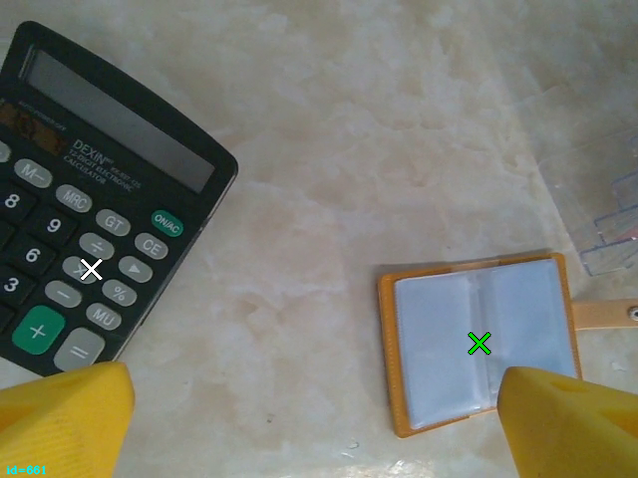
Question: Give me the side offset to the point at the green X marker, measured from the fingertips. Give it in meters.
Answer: 0.112 meters to the right

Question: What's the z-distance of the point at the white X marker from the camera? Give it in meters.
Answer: 0.192 meters

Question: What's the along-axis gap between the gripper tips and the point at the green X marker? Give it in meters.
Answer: 0.142 meters

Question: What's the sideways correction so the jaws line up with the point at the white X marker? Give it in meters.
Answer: 0.111 meters to the left

